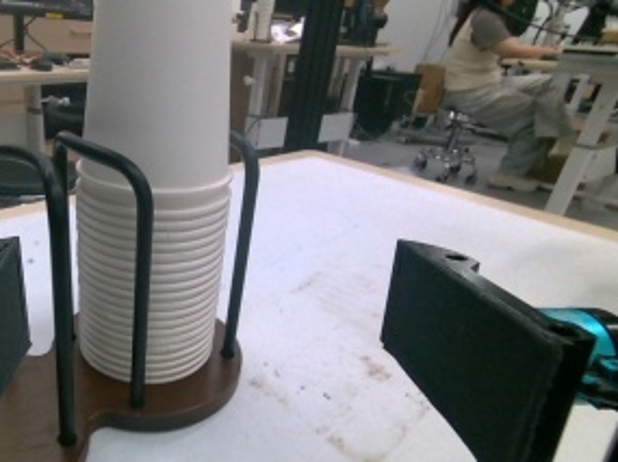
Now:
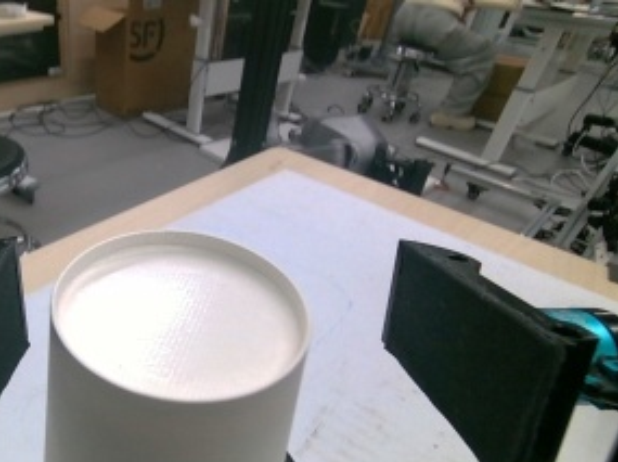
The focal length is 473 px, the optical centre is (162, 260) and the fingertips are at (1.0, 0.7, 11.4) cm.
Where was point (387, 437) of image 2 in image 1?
[372, 291]
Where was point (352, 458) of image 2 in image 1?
[338, 298]
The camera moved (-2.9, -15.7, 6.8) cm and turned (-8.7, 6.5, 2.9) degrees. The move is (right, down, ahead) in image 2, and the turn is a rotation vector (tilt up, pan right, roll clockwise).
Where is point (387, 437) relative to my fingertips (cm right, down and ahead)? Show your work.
In image 1: (372, 291)
Lens distortion: small
With the camera's turn undone = (372, 291) rotated by (8.7, -6.5, -2.9) degrees = (311, 210)
Shift in y = 210 − 437 = -227 px
Pixels from centre = 210 − 260 = -50 px
Depth = (focal length × move down − pixels from centre × move ahead) / shift = (473 × (-15.7) − (-50) × 6.8) / (-227) = (-7426.1 − (-340)) / (-227) = -7086.1 / (-227) = 31.2 cm
Right of the camera = (x − centre x) × depth / focal length = (387 − 162) × 31.2 / 473 = 14.8 cm
Down from the camera = (y − centre y) × depth / focal length = (437 − 260) × 31.2 / 473 = 11.7 cm
From the fingertips = (right, down, depth) − fingertips = (14.8, 11.7, 31.2) − (1.0, 0.7, 11.4) = (13.8, 11.0, 19.8) cm
Between the fingers? no
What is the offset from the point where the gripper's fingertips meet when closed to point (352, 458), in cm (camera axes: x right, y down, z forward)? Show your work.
In image 1: (338, 298)
Lens distortion: small
With the camera's turn undone = (338, 298) rotated by (8.7, -6.5, -2.9) degrees = (279, 219)
Shift in y = 219 − 458 = -239 px
Pixels from centre = 219 − 260 = -41 px
Depth = (focal length × move down − pixels from centre × move ahead) / shift = (473 × (-15.7) − (-41) × 6.8) / (-239) = (-7426.1 − (-278.8)) / (-239) = -7147.3 / (-239) = 29.9 cm
Right of the camera ≈ 12.1 cm
Down from the camera ≈ 12.7 cm
From the fingertips = (right, down, depth) − fingertips = (12.1, 12.7, 29.9) − (1.0, 0.7, 11.4) = (11.1, 12.0, 18.5) cm
Between the fingers? no
